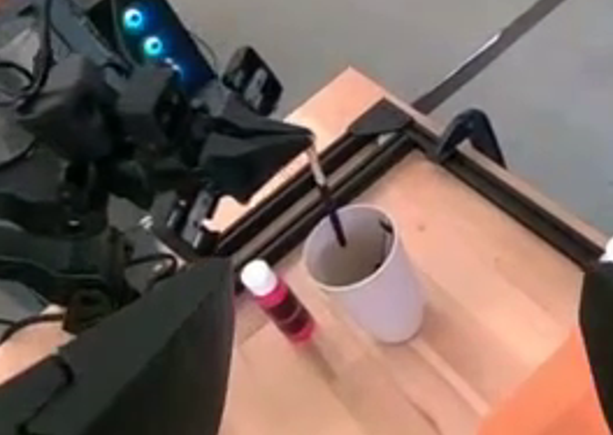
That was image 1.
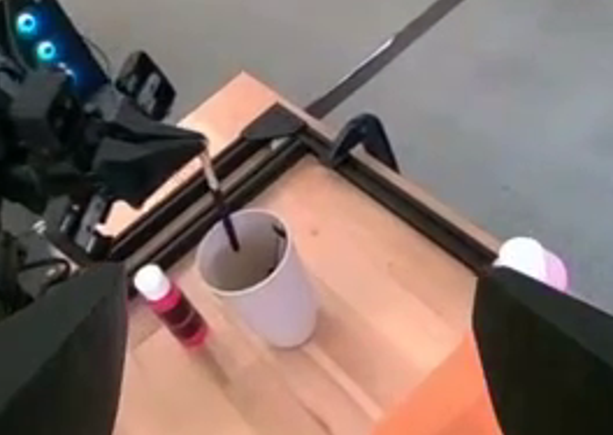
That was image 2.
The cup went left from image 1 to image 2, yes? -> yes
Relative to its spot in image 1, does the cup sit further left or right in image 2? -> left
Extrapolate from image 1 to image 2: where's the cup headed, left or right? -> left
